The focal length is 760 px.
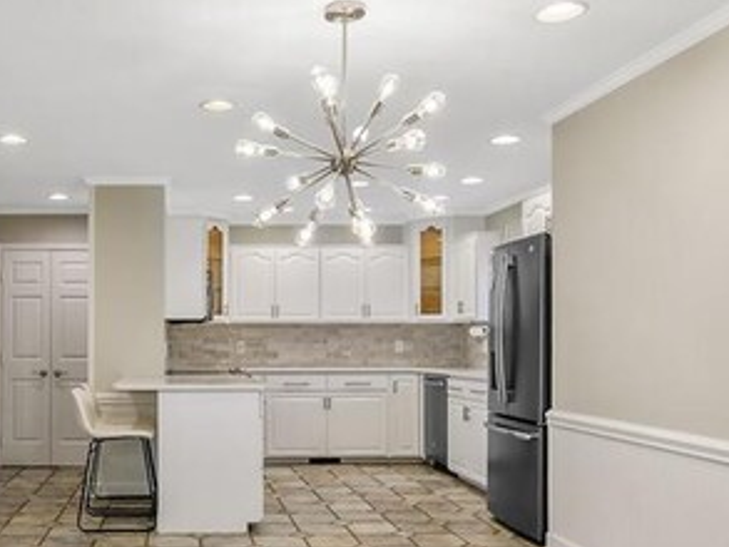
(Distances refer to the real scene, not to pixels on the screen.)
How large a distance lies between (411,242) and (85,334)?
337 cm

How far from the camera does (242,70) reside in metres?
3.65

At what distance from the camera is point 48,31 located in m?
3.04

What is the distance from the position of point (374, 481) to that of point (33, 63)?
4.51 meters

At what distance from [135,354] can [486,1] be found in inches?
142

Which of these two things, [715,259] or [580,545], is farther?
[580,545]

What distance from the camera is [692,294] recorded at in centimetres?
347

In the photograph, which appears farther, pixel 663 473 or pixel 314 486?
pixel 314 486

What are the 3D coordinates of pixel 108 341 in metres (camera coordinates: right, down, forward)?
(-1.93, 0.51, 5.49)

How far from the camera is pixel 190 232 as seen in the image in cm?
693

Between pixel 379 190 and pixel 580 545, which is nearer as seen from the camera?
pixel 580 545

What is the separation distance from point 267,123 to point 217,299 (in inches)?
188

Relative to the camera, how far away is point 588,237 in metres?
4.27

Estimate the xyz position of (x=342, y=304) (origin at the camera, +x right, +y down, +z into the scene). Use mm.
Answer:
(-263, 328, 7849)

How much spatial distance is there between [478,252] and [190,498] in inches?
156

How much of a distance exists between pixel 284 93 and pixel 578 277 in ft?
5.96

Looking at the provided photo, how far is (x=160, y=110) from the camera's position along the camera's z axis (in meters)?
4.15

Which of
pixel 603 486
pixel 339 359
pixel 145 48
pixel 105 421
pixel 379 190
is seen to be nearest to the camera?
pixel 145 48

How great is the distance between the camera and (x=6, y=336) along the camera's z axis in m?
6.65

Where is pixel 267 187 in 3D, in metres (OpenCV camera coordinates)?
(-0.82, -0.69, 6.28)

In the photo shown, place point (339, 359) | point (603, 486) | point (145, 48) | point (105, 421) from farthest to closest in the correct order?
point (339, 359), point (105, 421), point (603, 486), point (145, 48)

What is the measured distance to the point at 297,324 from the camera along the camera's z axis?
8.02 m

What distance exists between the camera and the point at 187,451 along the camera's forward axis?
15.0 ft
